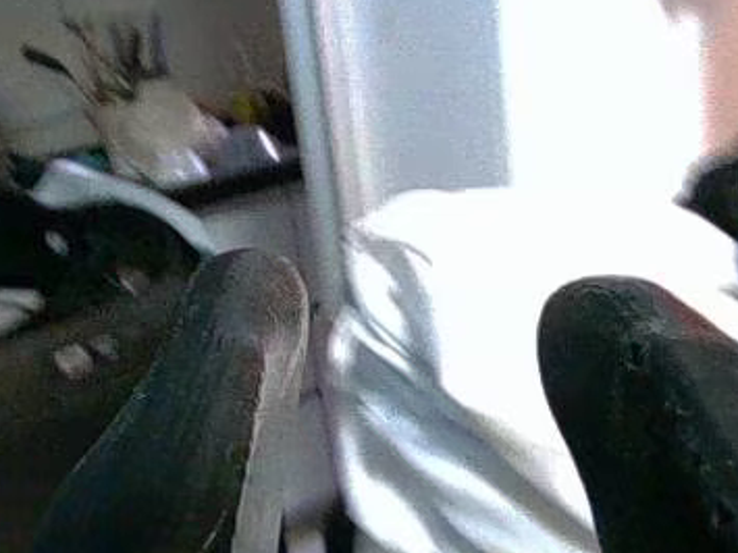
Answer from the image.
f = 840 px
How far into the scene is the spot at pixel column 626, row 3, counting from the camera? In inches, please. 17.0 in
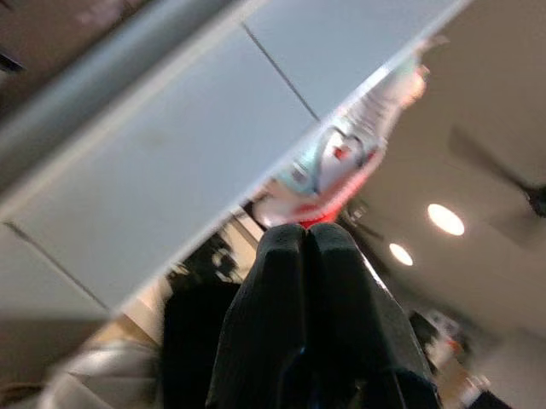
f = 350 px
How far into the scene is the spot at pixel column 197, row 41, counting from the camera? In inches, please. 11.0 in
